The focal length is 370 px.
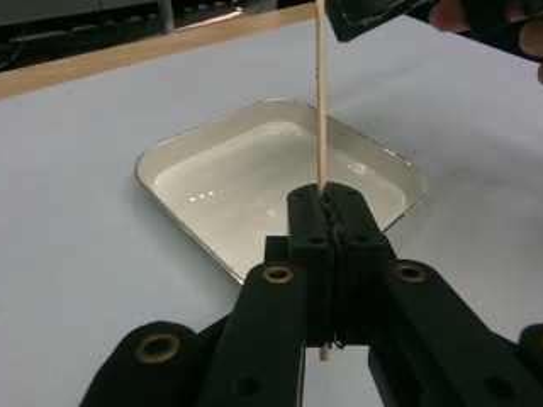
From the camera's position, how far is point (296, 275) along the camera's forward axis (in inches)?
2.80

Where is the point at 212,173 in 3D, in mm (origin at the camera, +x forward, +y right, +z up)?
(260, -41, 21)

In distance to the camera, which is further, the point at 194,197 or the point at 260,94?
the point at 260,94

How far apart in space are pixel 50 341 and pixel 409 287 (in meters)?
0.174

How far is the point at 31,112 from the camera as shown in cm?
30.7

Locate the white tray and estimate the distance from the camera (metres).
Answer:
(182,148), 0.264 metres

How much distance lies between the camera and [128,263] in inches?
8.13

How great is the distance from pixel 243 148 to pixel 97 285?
140 mm

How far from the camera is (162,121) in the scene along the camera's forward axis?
1.008 ft

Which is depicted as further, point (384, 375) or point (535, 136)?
point (535, 136)

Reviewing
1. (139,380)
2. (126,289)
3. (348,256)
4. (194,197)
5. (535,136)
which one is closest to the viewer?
(139,380)

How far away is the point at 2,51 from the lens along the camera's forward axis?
1535mm

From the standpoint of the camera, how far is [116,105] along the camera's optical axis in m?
0.320

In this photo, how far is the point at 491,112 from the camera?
1.141 ft

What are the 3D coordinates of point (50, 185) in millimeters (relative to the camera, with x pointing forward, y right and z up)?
(248, -146, 12)

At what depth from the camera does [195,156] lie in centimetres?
27.2

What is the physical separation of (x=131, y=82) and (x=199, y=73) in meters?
0.065

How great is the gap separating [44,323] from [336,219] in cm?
16.4
